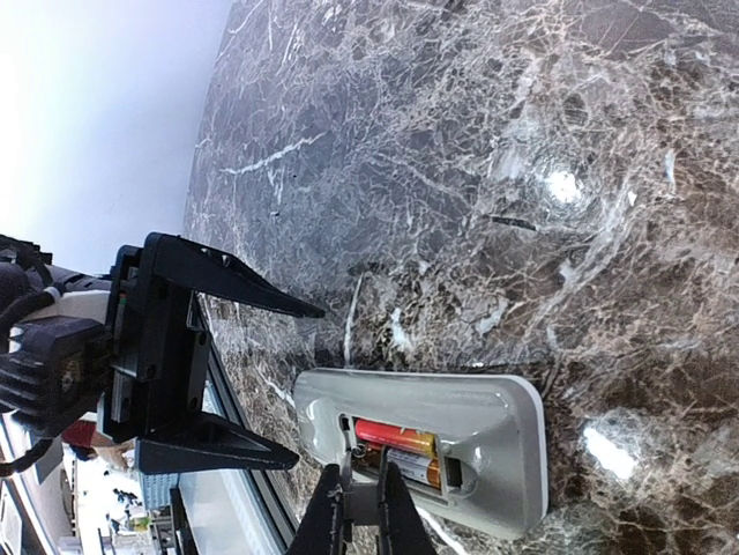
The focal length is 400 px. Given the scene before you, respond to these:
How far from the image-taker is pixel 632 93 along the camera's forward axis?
0.266 ft

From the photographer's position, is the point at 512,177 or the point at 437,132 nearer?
the point at 512,177

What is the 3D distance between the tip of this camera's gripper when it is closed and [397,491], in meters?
0.020

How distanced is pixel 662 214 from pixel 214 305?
43.0 cm

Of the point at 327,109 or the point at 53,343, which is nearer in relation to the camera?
the point at 53,343

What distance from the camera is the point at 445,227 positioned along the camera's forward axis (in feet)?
0.466

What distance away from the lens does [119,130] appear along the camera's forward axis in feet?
2.019

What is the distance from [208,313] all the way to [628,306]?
0.455 m

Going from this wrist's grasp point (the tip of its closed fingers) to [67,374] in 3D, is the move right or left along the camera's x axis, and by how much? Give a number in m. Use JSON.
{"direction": "left", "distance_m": 0.099}

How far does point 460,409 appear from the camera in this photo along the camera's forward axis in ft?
0.348

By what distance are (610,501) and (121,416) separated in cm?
20.8

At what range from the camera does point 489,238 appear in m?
0.125

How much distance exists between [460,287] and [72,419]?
0.148 meters

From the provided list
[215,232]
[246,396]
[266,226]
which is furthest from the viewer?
[215,232]

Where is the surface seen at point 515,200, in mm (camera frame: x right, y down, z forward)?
(49, -24, 116)

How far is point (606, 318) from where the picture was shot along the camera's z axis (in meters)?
0.089

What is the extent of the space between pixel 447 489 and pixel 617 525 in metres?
0.052

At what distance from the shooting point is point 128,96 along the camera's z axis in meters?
0.600

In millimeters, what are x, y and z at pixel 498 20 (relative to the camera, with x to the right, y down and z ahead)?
(52, -95, 119)

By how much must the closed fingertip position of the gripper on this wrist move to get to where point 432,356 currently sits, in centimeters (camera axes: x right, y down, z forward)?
(2.7, -2.3, 5.1)

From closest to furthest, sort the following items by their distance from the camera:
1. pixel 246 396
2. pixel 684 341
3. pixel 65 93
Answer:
pixel 684 341 → pixel 246 396 → pixel 65 93

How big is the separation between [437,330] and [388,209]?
0.193ft

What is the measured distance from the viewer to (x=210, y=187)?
492 millimetres

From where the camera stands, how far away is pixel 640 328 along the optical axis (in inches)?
3.20

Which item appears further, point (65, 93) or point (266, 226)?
point (65, 93)

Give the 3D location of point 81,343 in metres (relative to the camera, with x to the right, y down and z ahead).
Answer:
(-0.099, 0.023, 0.116)

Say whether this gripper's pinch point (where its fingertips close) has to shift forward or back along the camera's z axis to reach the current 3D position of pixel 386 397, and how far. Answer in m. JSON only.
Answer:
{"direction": "forward", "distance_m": 0.037}
